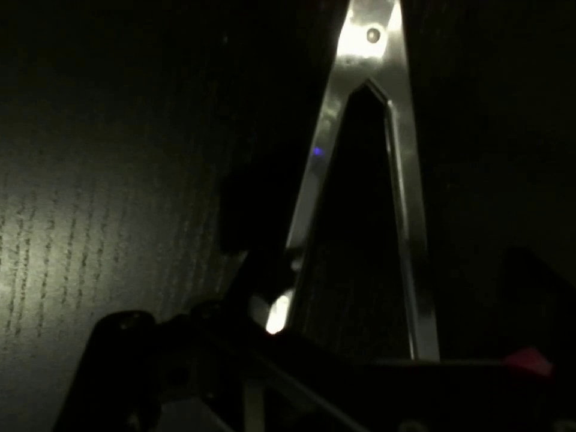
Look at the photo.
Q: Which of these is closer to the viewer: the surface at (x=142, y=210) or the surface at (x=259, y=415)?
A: The surface at (x=259, y=415)
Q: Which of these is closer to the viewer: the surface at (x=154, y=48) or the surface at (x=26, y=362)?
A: The surface at (x=154, y=48)
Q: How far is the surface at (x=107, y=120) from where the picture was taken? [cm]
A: 14.9 centimetres
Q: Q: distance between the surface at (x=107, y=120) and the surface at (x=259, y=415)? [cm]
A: 10.6 centimetres
